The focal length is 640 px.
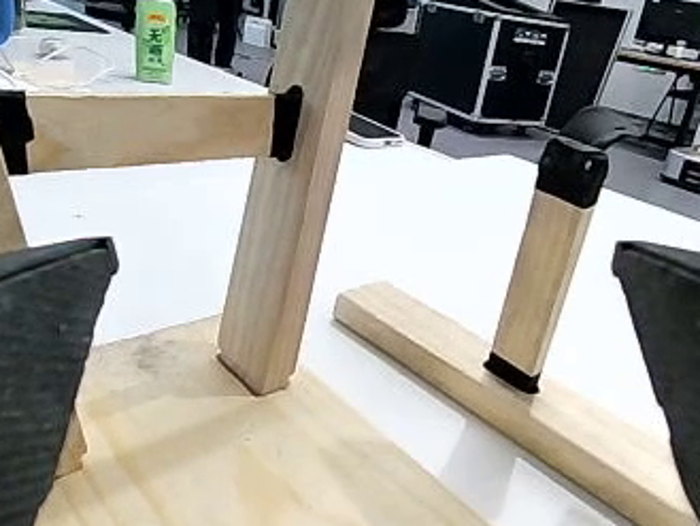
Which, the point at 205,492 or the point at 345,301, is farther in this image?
the point at 345,301

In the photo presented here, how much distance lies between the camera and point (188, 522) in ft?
0.685

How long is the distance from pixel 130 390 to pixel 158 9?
2.660ft

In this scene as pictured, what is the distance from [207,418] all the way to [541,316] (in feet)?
0.511

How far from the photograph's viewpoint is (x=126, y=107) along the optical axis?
0.692ft

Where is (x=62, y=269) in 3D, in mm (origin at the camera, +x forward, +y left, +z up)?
(80, 35, -1)

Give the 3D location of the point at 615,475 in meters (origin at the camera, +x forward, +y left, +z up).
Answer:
(0.279, -0.112, -0.089)

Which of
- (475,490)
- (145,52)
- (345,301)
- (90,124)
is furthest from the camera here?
(145,52)

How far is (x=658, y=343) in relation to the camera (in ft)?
0.280

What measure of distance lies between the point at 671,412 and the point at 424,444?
22.6cm

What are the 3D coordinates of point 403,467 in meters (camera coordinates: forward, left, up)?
(0.247, -0.020, -0.076)

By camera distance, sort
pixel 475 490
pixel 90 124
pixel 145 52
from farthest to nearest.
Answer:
pixel 145 52 → pixel 475 490 → pixel 90 124

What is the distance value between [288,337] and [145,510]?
0.285ft

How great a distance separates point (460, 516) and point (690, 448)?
0.164 meters

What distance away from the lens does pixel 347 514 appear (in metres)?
0.222

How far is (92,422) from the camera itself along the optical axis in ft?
0.800

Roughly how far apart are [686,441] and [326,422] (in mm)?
195

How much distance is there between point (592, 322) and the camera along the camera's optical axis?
1.434 feet

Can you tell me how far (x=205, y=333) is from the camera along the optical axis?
0.308 meters

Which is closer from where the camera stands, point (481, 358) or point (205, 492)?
point (205, 492)

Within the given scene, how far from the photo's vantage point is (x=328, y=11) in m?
0.247

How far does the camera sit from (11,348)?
0.071m

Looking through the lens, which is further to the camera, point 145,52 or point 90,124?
point 145,52
